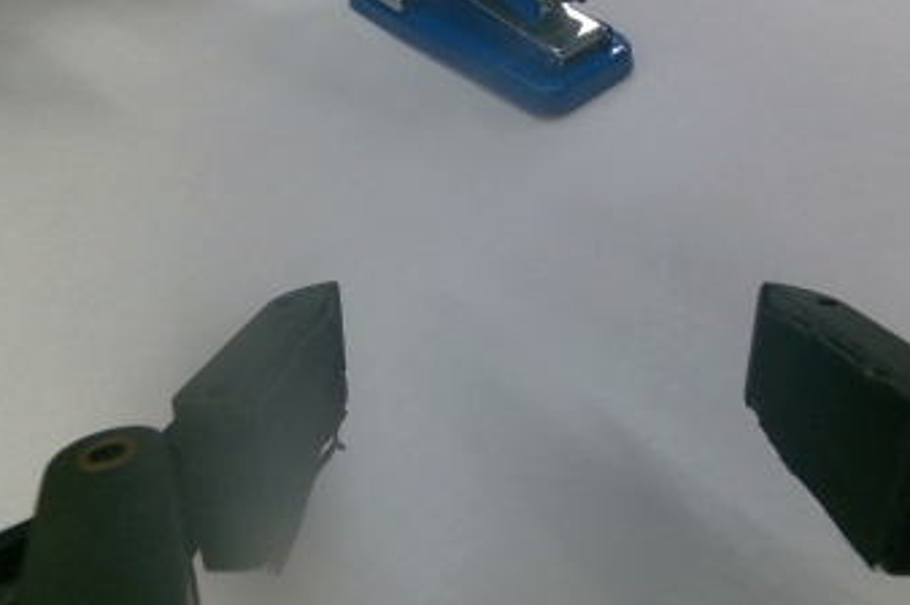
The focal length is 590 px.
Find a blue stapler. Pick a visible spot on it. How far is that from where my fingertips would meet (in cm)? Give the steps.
Where the fingertips would meet: pixel (539, 314), depth ≈ 11.2 cm
Blue stapler: pixel (479, 9), depth ≈ 21.9 cm
Forward = object depth − fingertip depth = 21.9 − 11.2 = 10.7 cm
Right of the fingertips ≈ -1.4 cm
Down from the fingertips ≈ -10.8 cm
Total distance = √(forward² + right² + down²) = √(10.7² + (-1.4)² + (-10.8)²) = 15.3 cm
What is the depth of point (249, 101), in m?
0.227
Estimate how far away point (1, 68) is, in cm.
25.2
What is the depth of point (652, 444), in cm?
13.5
